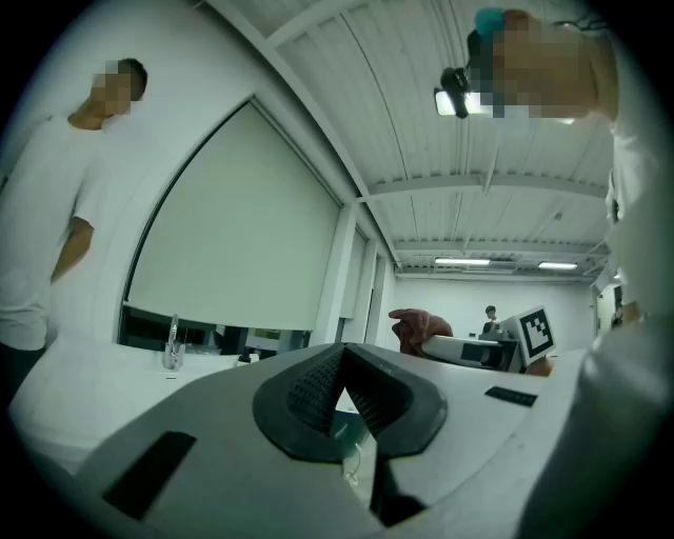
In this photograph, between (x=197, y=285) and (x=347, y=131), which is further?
(x=347, y=131)

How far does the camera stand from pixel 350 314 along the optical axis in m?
2.42

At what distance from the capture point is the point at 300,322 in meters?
1.44

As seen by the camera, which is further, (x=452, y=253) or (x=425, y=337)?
(x=452, y=253)

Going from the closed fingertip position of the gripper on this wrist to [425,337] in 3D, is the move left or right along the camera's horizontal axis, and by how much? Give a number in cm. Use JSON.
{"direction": "right", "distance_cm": 10.8}

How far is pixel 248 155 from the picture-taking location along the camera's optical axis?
877 millimetres

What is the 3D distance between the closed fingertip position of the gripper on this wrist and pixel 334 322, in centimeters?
168.4

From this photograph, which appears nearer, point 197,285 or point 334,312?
point 197,285

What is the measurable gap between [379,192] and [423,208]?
2.867 feet

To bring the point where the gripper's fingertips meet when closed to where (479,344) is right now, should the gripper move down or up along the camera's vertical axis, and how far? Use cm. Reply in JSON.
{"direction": "down", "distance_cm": 4.2}

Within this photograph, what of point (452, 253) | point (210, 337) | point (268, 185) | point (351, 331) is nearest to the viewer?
point (268, 185)

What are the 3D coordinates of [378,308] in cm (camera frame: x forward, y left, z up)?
(324.9, -81.0, -86.8)

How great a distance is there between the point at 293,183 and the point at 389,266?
10.196 feet

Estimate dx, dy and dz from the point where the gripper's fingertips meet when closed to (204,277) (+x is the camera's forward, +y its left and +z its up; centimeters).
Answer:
(62.4, 76.7, 0.1)

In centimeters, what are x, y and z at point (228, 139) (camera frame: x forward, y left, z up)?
(72.4, 72.0, 82.8)

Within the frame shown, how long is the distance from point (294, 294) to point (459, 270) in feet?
14.04

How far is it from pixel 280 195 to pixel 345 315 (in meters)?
1.79

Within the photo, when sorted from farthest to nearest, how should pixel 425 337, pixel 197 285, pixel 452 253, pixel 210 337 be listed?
pixel 452 253, pixel 210 337, pixel 197 285, pixel 425 337

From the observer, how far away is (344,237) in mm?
1848

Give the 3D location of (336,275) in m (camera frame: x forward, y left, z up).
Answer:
(1.740, 0.041, -0.080)

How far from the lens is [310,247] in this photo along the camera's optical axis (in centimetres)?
153.4

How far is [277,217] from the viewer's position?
1.17m

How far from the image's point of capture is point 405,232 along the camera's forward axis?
2.97 meters

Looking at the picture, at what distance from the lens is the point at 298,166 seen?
1314 millimetres

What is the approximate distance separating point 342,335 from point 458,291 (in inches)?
136.45

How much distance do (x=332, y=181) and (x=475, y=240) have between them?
9.995ft

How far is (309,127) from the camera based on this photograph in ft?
3.68
